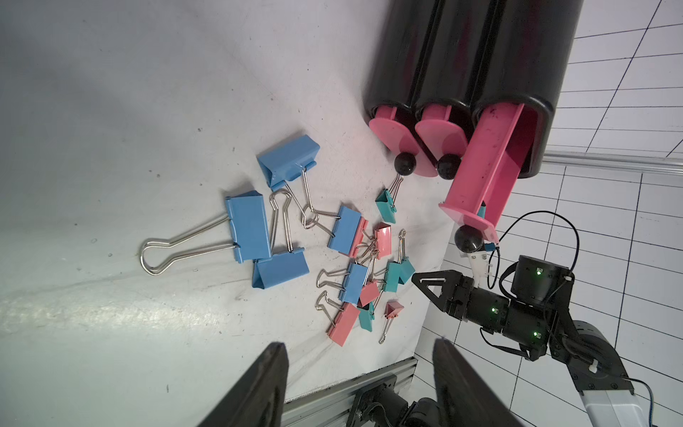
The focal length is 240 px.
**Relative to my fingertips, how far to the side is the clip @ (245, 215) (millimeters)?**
left by 81mm

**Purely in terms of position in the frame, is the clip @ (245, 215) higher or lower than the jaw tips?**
higher

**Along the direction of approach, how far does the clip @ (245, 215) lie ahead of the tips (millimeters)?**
101mm

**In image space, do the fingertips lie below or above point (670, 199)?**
below

